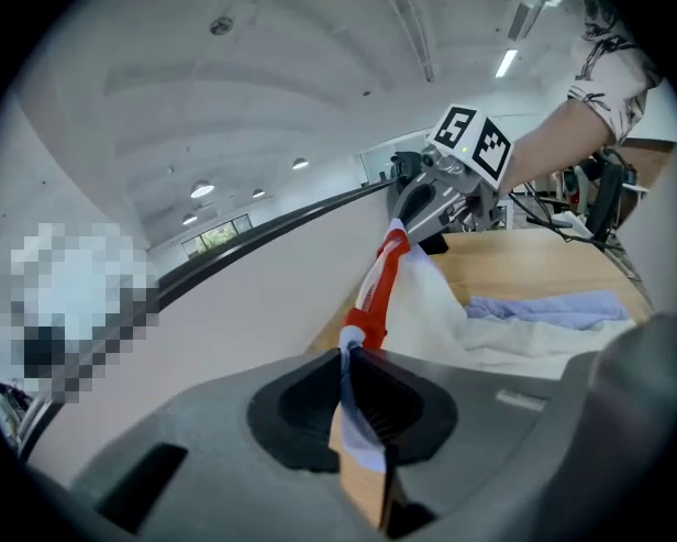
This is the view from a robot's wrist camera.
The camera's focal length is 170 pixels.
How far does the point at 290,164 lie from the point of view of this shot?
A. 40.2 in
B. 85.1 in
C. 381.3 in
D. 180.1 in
D
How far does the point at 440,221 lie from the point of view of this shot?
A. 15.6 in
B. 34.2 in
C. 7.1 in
C
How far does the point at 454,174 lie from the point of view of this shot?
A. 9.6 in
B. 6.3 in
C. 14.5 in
B
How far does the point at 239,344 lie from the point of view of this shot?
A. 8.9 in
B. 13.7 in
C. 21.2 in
A
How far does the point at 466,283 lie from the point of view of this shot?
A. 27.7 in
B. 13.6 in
B
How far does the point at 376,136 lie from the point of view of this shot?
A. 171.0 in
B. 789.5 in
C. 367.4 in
A
